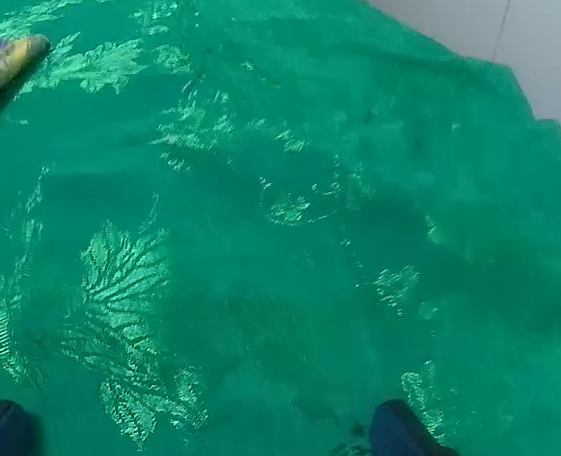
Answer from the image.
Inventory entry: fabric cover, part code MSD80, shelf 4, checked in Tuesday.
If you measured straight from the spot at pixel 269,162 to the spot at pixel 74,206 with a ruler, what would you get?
82 mm
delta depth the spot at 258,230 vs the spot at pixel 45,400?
53 mm
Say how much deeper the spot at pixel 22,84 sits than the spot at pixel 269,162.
50 mm
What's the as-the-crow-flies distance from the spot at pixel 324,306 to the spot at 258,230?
36 mm
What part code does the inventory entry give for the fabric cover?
The part code for the fabric cover is MSD80.
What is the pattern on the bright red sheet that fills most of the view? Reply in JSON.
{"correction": "The sheet is green, not red", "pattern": "shiny, leaf-like patches"}
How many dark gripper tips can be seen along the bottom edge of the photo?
Two dark gripper tips can be seen along the bottom edge.
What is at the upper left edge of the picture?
It is a yellowish, rounded tip with a greyish end, poking in from the edge.
